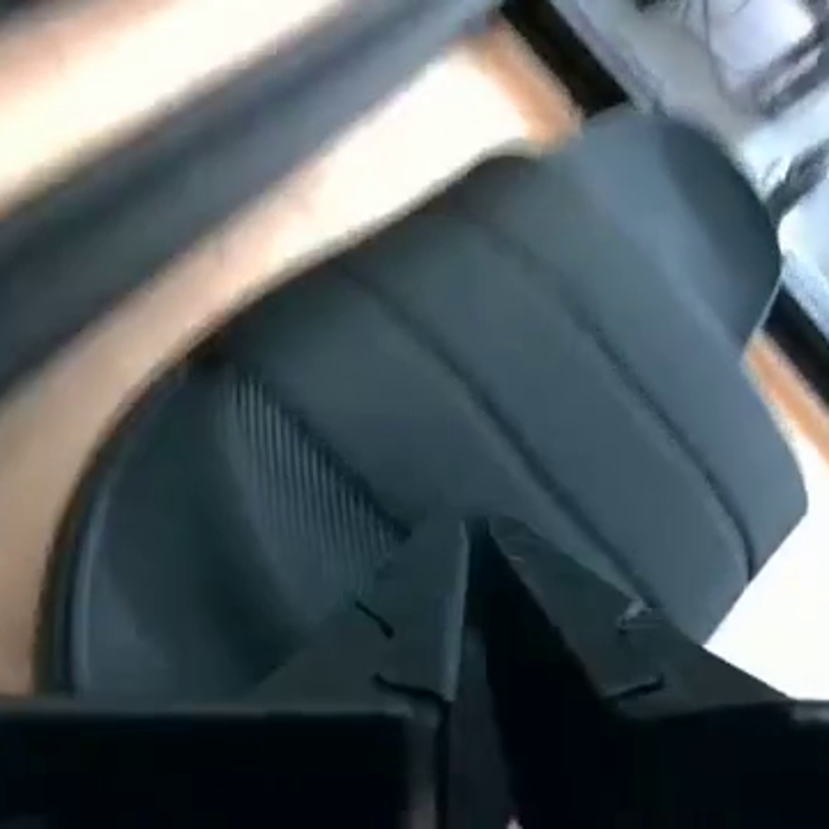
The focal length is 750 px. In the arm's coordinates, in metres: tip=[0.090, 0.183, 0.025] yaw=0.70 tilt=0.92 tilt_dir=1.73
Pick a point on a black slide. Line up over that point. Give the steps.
Black slide: pixel (487, 371)
Going straight down, the gripper lands at: (337, 595)
Gap right in the picture ~ 0.006 m
Gap up in the picture ~ 0.033 m
Picture right, in the arm's axes = (cos(yaw), sin(yaw)) = (cos(0.70), sin(0.70)) = (0.765, 0.644)
Picture up, in the arm's axes = (-sin(yaw), cos(yaw)) = (-0.644, 0.765)
Move = gap right * picture right + gap up * picture up = 0.006 * (0.765, 0.644) + 0.033 * (-0.644, 0.765) = (-0.017, 0.029) m
New position = tip + move = (0.090, 0.183) + (-0.017, 0.029) = (0.073, 0.212) m
Length of the move = sqrt((-0.017)**2 + 0.029**2) = 0.034 m
Lined up to begin with (within 0.02 m)? 0.034 >= 0.02, so no
